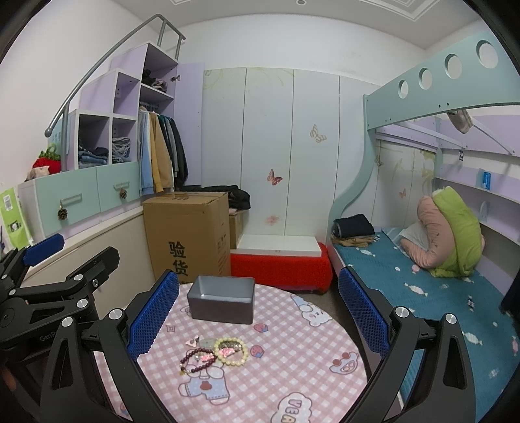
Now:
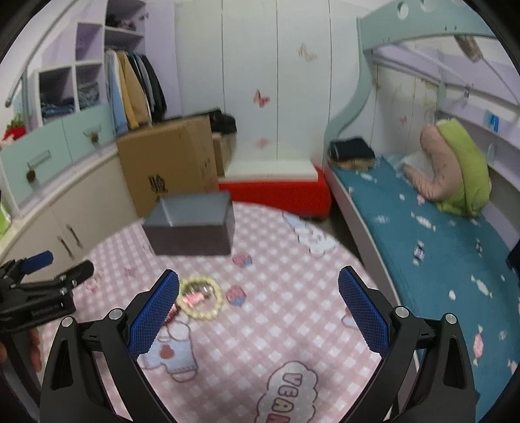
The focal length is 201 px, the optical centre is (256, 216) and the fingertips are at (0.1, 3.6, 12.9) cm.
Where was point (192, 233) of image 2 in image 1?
[226, 307]
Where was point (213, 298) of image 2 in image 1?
[240, 352]
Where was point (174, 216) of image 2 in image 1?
[207, 291]
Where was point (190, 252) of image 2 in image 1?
[221, 320]
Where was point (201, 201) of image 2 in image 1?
[232, 283]
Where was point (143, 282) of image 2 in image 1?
[183, 338]
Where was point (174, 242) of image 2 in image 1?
[208, 311]
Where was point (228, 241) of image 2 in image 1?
[252, 315]
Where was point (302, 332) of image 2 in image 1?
[302, 375]
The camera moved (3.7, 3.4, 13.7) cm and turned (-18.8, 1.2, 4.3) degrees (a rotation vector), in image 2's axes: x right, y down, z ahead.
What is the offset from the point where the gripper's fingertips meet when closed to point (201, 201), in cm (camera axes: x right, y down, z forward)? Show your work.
Match in image 1: (232, 283)
Lens distortion: small
With the camera's turn undone = (232, 283) rotated by (18.8, -1.2, -4.3) degrees = (231, 217)
Parallax in x = 231 - 201 = 30 px
Pixels from centre = 231 - 256 = -25 px
Depth = (focal length * move right - pixels from centre * move ahead) / parallax = (201 * 3.7 - (-25) * 13.7) / 30 = (743.7 - (-342.5)) / 30 = 1086.2 / 30 = 36.2 cm
Right of the camera ≈ -10.1 cm
Down from the camera ≈ -2.8 cm
From the fingertips = (right, down, depth) - fingertips = (-10.1, -2.8, 36.2) - (0.1, 3.6, 12.9) = (-10.2, -6.4, 23.3) cm
Would the fingertips close on that exact spot? no
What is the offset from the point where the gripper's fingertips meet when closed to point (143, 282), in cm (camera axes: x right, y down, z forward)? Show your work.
Match in image 1: (183, 338)
Lens distortion: too large to triangulate
Depth by eye ≈ 27.9 cm
Right of the camera ≈ -18.6 cm
Down from the camera ≈ 10.9 cm
From the fingertips = (right, down, depth) - fingertips = (-18.6, 10.9, 27.9) - (0.1, 3.6, 12.9) = (-18.7, 7.3, 15.0) cm
Would the fingertips close on that exact spot? no
